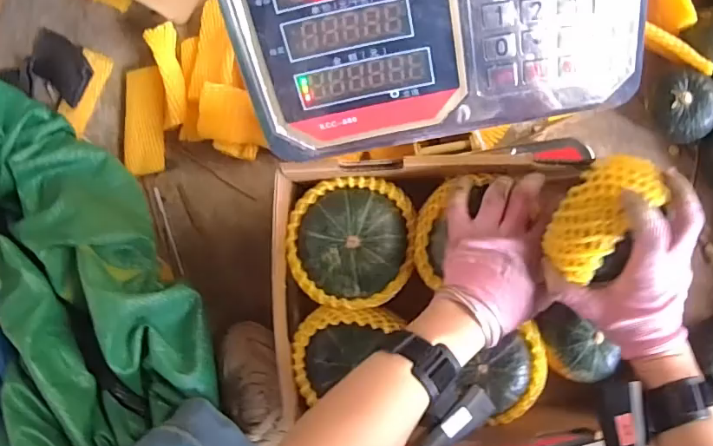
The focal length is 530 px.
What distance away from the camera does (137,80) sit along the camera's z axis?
670 mm

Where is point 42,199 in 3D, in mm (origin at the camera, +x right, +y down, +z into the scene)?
(-412, -29, 601)

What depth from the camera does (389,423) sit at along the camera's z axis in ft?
1.113

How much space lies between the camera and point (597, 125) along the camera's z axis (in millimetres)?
604

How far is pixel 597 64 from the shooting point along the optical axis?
285 mm

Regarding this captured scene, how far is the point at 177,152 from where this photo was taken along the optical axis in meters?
0.681

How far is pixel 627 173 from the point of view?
355 millimetres

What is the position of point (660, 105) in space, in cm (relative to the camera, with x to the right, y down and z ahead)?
(35.1, -14.1, 53.9)

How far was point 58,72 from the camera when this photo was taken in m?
0.674

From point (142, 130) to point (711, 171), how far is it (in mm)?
734

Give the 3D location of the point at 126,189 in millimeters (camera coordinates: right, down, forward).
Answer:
(-294, -41, 629)

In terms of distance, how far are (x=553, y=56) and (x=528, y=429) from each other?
0.341 m

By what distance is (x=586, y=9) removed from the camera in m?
0.260

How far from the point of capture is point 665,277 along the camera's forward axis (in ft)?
1.106

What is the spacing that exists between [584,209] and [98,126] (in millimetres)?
652
